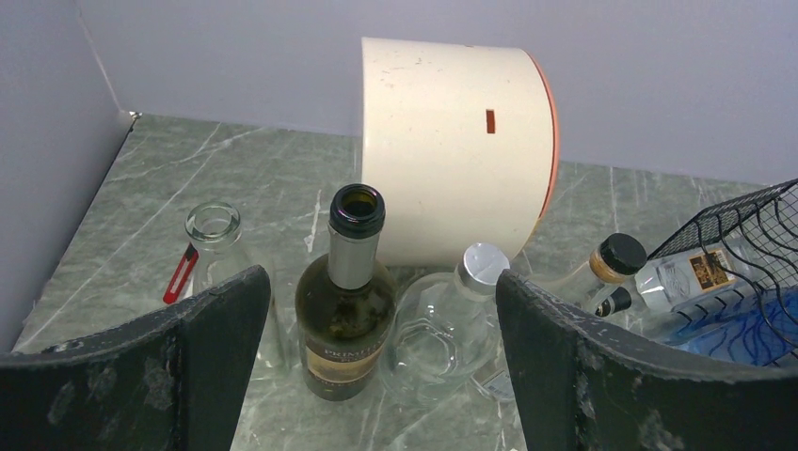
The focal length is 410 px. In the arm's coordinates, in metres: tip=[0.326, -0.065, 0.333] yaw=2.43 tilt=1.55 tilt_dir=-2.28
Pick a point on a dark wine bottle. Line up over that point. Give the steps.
Dark wine bottle: at (347, 286)
Spot straight below the gripper: (333, 441)
Offset right in the picture ≈ -0.008 m, after correcting for the viewing angle (in raw pixels, the point is right of the landing spot)
Offset up in the picture ≈ 0.050 m
Picture right, in the arm's axes = (cos(yaw), sin(yaw)) = (cos(2.43), sin(2.43)) = (-0.757, 0.653)
Picture up, in the arm's axes = (-sin(yaw), cos(yaw)) = (-0.653, -0.757)
Move = offset right × picture right + offset up × picture up = -0.008 × (-0.757, 0.653) + 0.050 × (-0.653, -0.757) = (-0.027, -0.043) m
Target = tip + move = (0.326, -0.065) + (-0.027, -0.043) = (0.299, -0.108) m
Length of the move = √((-0.027)² + (-0.043)²) = 0.051 m
Lined up before moving (within 0.02 m)? 0.051 ≥ 0.02, so no
